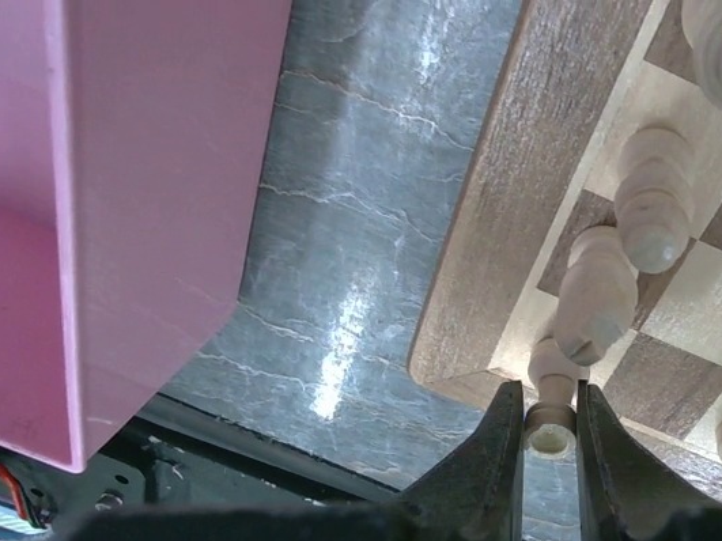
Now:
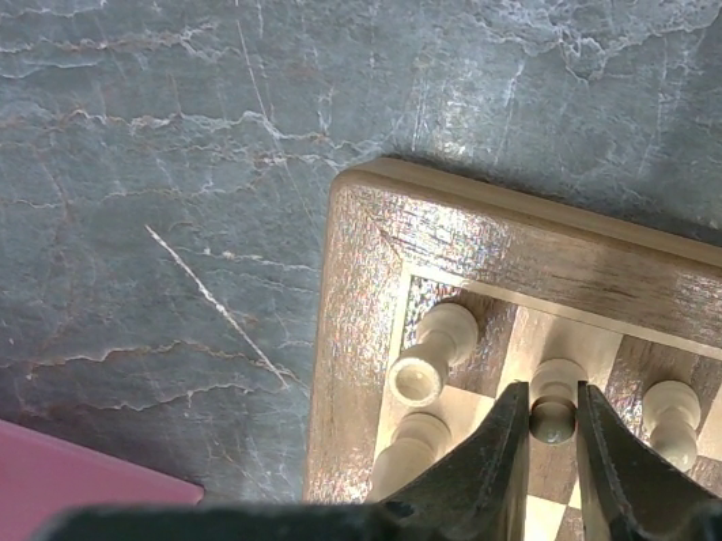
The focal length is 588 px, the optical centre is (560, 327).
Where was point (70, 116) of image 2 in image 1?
out of view
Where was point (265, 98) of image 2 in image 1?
out of view
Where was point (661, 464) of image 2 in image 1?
on the gripper
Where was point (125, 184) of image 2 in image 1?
out of view
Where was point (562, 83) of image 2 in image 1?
out of view
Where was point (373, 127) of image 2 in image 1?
out of view
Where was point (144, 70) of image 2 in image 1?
out of view
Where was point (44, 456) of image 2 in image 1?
out of view
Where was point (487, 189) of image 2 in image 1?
out of view
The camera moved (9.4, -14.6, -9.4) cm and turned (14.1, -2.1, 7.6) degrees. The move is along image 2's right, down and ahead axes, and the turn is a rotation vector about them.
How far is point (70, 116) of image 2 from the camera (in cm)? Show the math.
Same point in image 1: out of view, so can't triangulate
Depth by eye ~ 17.6 cm
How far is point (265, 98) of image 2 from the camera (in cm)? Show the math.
Same point in image 1: out of view, so can't triangulate
Depth by eye ~ 16.8 cm
